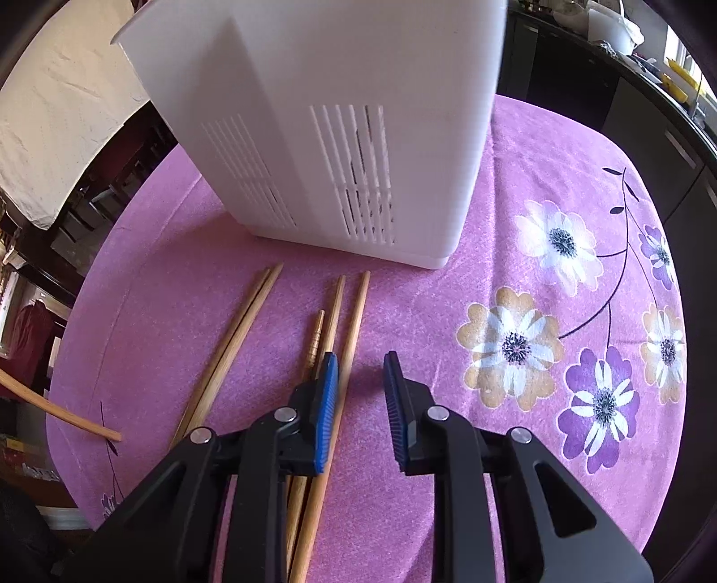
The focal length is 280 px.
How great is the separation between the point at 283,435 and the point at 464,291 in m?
0.113

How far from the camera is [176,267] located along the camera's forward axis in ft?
0.591

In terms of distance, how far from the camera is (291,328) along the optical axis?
0.145m

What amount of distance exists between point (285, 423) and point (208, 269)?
0.463 ft

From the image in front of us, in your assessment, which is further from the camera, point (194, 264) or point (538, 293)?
point (194, 264)

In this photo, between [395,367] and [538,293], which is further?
[538,293]

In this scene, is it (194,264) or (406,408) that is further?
(194,264)

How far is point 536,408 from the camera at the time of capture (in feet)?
0.353

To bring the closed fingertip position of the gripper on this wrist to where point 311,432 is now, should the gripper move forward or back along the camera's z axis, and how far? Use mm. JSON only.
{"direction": "back", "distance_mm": 57}

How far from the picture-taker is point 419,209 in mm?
103

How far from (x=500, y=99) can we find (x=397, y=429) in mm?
343

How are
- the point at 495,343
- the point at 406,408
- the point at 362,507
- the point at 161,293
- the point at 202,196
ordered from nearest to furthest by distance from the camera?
the point at 406,408
the point at 362,507
the point at 495,343
the point at 161,293
the point at 202,196

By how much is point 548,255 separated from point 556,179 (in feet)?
0.278

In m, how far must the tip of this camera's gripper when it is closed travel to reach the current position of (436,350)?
0.039

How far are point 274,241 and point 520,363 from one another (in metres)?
0.162

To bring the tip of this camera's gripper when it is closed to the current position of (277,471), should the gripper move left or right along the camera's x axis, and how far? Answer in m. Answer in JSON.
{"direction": "left", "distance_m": 0.020}

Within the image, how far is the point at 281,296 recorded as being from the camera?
0.154 meters

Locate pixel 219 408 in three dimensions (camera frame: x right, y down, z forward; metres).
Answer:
(-0.076, 0.062, 0.131)

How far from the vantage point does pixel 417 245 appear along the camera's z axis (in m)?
0.127

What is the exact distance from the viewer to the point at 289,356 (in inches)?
5.46

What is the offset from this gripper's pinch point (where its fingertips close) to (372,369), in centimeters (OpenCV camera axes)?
(0.7, -0.1, 0.1)

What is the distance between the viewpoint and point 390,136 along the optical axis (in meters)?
0.075

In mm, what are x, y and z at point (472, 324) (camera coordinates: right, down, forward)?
(59, 15, 131)

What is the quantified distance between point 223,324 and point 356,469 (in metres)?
0.110

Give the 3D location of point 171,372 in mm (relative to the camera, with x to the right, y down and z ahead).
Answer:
(-119, 49, 144)

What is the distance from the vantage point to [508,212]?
0.157 m

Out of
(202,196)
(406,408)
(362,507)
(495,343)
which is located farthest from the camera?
(202,196)
